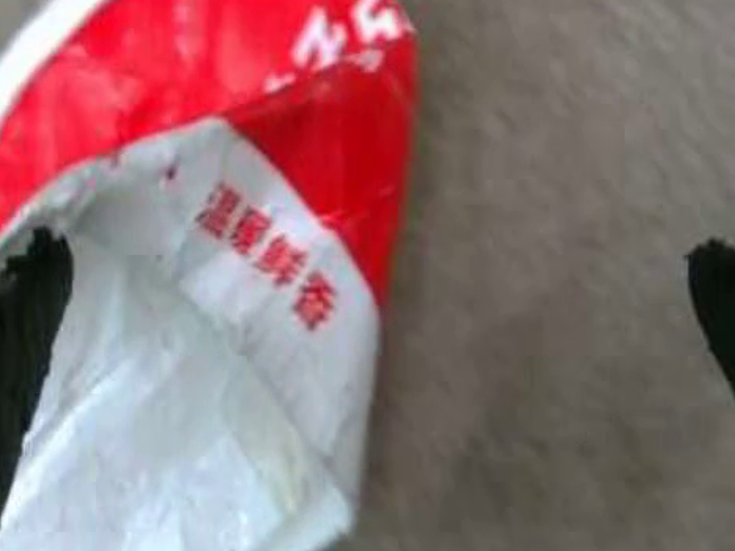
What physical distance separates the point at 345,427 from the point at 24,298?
2.78 inches

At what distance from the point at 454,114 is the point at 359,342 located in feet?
0.155

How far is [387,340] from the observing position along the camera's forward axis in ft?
0.581

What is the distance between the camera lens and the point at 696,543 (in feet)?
0.540

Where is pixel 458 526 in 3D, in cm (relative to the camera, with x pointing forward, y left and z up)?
(17.3, -2.0, -4.2)

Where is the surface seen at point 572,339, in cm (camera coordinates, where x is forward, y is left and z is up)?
(17.0, -4.4, -1.1)

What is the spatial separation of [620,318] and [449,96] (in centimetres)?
5.3

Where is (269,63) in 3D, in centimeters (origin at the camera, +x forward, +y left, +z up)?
(15.4, 2.0, 3.2)

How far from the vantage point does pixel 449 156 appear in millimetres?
176

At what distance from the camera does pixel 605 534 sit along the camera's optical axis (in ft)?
0.550

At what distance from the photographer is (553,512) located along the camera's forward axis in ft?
0.557

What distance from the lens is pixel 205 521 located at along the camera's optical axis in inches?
6.21

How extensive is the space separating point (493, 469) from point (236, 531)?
0.057 metres

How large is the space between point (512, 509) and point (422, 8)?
0.087 m

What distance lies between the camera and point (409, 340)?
0.578 ft

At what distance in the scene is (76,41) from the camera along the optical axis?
167mm

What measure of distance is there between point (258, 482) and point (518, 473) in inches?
2.27

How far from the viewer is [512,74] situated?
17.4 centimetres
